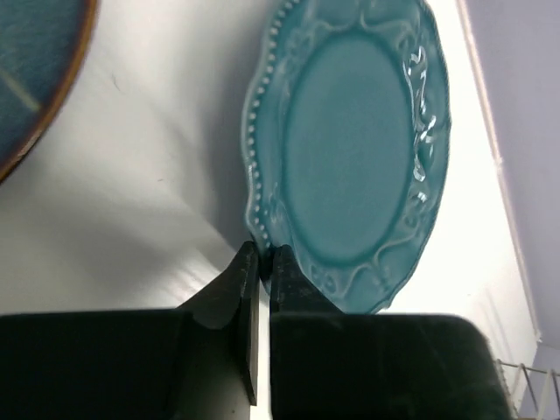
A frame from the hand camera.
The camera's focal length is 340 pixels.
depth from camera for the brown-rimmed dark blue plate at 35,70
I need it in mm.
Answer: 91
Depth order question: does the point at 542,168 come after the point at 366,201 going away from the camera? Write 1 for yes and 0 for no.
Answer: 1
Which is further into the scene, the scalloped teal plate at 350,149 or the point at 534,86?
Answer: point at 534,86
State how much farther from the camera the point at 234,34 is than the point at 109,262. I need it in mm.
Answer: 25
How far does the point at 209,266 lie from the point of view of this shot (mm)?
Answer: 159
dist the brown-rimmed dark blue plate at 35,70 to the point at 542,168 (mm)?
Answer: 501
Measure the scalloped teal plate at 350,149 to the point at 246,136, straight line. I need it in mm.
Answer: 73
